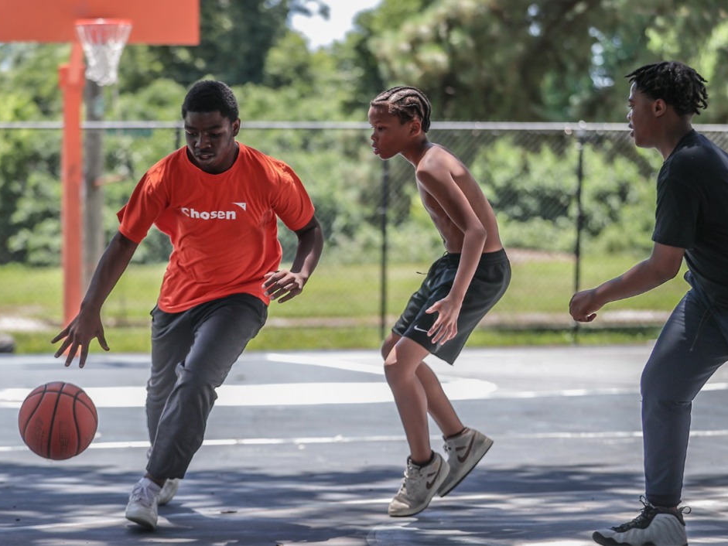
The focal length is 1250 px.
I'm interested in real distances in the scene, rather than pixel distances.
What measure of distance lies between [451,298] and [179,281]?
132 centimetres

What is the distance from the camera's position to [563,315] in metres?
17.0

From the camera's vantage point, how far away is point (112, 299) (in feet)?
58.3

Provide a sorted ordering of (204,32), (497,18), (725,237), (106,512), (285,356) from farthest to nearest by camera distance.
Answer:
(204,32) → (497,18) → (285,356) → (106,512) → (725,237)

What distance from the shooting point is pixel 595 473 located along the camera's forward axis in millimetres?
6989

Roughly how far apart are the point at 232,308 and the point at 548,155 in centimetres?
1623

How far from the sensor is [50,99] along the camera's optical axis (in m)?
35.0

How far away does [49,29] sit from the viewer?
12.5 m

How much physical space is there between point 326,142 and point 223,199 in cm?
2057

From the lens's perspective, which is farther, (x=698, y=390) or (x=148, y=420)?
(x=148, y=420)

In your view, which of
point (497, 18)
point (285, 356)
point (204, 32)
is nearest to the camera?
point (285, 356)

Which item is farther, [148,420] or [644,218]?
[644,218]

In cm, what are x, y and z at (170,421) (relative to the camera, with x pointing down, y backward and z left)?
(65, -549, 85)

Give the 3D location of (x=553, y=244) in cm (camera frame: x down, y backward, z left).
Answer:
(-46, -2036, -309)

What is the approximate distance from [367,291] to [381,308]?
6042mm

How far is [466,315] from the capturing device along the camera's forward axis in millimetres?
5867

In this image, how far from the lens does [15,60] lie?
37.0 metres

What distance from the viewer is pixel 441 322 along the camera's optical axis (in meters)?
5.45

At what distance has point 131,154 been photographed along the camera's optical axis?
18077 millimetres

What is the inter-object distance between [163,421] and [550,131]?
8807mm

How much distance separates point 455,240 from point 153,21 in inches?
306

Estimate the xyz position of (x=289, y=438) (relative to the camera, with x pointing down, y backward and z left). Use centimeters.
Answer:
(107, -810, 48)

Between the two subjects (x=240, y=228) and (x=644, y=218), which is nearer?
(x=240, y=228)
